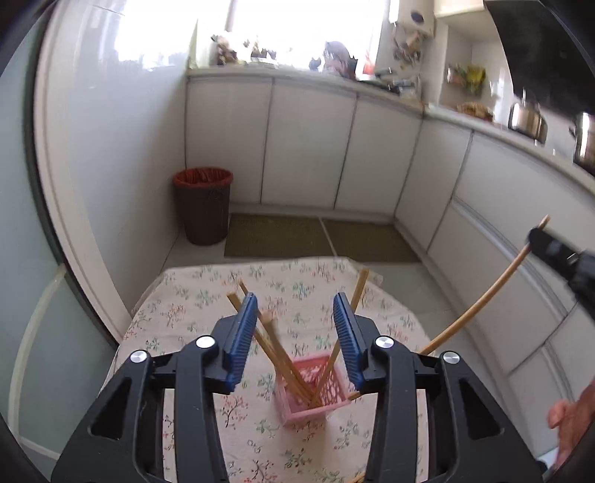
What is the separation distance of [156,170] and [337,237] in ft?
2.993

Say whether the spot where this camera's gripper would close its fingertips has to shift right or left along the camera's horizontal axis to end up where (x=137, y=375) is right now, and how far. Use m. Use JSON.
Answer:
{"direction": "left", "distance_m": 0.053}

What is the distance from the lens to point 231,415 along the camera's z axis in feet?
0.836

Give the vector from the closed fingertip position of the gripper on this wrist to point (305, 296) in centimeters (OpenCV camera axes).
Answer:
(1.6, 7.8, 34.3)

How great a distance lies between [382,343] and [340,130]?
1.115 metres

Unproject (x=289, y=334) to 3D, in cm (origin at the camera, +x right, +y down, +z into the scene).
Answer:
(-1.5, 16.9, 39.7)

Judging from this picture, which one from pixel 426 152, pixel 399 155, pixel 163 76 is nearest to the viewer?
pixel 163 76

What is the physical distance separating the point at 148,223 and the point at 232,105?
63.3 cm

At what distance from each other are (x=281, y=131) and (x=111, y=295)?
0.955m

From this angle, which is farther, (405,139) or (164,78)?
(405,139)

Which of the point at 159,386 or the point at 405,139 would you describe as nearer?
the point at 159,386

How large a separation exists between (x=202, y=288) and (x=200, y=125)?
2.743ft

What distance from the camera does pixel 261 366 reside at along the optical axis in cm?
33.6

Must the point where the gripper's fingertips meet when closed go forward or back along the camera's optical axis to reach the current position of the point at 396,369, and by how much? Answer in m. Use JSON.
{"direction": "back", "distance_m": 0.068}

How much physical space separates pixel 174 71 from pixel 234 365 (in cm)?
100.6

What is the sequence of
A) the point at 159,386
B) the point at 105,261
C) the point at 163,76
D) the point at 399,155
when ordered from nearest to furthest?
the point at 159,386 < the point at 105,261 < the point at 163,76 < the point at 399,155

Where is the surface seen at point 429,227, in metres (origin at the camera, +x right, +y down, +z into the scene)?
(0.660, -0.076, 1.016)

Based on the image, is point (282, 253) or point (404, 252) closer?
point (282, 253)

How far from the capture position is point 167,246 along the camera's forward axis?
2.850 feet

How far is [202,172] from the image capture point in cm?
97.9

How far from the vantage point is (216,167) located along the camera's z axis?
3.434 feet

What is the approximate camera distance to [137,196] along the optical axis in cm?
58.1

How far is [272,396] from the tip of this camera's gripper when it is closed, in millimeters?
263

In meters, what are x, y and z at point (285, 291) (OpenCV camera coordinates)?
(-0.025, 0.103, 0.475)

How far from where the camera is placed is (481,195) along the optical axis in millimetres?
675

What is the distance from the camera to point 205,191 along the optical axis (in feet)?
2.698

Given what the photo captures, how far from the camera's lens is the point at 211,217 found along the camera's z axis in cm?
91.6
